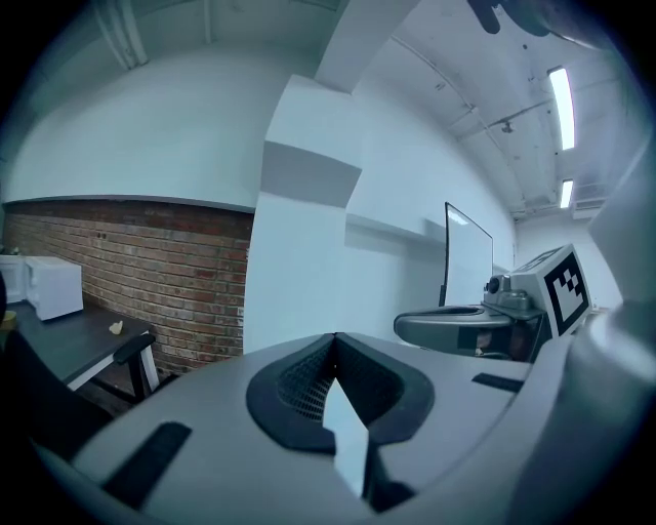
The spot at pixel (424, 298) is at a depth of 48 inches.
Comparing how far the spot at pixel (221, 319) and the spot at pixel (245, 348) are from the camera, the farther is the spot at pixel (221, 319).
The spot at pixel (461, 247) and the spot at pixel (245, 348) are 59 inches apart.
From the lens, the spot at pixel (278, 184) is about 23 inches away.
